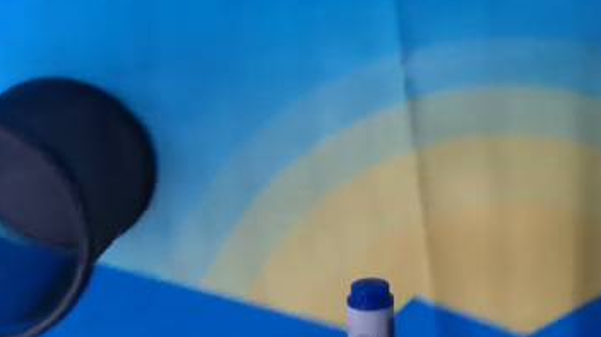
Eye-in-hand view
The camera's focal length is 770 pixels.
Looking through the camera, the point at (120, 272) is about 39.6 cm away.
From where the picture was taken, the point at (422, 23) is about 36.1 cm away.
The actual distance between the point at (185, 284) and the point at (120, 272) is close to 3.2 cm.
The point at (309, 55) appears at a camera distance of 36.8 cm.
The estimated depth of the point at (209, 231) from the camera is 38.8 cm.
